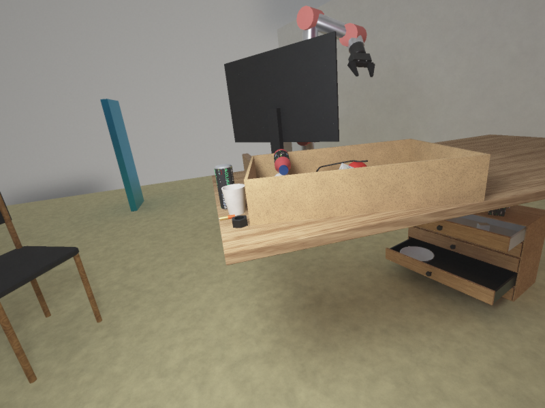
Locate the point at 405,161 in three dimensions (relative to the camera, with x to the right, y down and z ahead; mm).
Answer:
(508, -162, 1088)

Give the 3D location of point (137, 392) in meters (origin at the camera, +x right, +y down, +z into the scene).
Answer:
(-0.552, 0.773, 1.171)

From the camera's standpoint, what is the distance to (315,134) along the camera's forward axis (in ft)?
3.781

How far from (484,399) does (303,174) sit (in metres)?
1.058

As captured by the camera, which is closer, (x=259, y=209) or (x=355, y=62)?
(x=259, y=209)

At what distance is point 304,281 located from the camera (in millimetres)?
1785

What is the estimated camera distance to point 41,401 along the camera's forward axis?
46.27 inches

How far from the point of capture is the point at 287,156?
38.03 inches

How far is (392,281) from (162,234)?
6.898 ft

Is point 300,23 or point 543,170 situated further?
point 300,23

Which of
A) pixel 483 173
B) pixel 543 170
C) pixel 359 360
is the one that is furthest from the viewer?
pixel 359 360

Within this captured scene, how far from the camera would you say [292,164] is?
1.083m

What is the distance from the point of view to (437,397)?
1025 millimetres

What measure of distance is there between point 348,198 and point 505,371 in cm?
103.1

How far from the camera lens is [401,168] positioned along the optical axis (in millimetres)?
695

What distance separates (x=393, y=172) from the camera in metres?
0.698

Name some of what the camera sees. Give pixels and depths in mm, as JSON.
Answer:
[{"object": "nut", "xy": [239, 221], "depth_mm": 717}, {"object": "bottle", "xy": [282, 161], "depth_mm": 928}, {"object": "cup", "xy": [235, 198], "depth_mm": 795}, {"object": "monitor", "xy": [286, 94], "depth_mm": 1188}]

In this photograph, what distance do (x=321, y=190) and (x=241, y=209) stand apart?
0.241m
